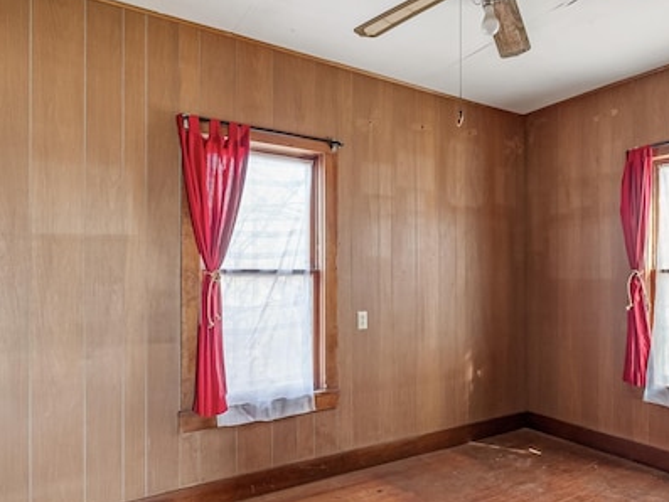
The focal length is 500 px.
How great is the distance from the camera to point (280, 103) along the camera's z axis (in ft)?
11.7

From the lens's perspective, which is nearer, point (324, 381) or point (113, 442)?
point (113, 442)

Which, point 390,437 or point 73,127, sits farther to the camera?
point 390,437

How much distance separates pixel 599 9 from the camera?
2879mm

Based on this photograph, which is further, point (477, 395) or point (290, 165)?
point (477, 395)

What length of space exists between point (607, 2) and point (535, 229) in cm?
213

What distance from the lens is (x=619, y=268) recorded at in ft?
12.3

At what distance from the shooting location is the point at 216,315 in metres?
3.12

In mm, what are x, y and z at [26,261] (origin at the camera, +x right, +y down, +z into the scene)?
(-1563, 71, 2805)

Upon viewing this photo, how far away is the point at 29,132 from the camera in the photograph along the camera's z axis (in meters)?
2.86

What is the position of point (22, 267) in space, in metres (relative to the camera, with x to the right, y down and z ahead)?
(-1.58, 0.10, 2.80)

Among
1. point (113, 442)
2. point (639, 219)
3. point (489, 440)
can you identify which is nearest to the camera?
point (113, 442)

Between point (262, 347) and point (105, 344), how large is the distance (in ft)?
2.93

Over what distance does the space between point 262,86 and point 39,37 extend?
3.93 ft

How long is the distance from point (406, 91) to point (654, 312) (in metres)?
2.54

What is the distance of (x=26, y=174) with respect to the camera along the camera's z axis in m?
2.84

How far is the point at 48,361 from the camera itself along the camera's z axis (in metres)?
2.81

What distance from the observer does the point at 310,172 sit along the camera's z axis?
368 cm

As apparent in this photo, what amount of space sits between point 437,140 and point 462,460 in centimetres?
261

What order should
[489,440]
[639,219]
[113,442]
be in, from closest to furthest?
[113,442] < [639,219] < [489,440]

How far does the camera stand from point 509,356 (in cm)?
446

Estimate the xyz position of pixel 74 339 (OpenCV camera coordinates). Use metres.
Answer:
(-1.38, 0.49, 2.88)

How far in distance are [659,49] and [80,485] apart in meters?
4.45
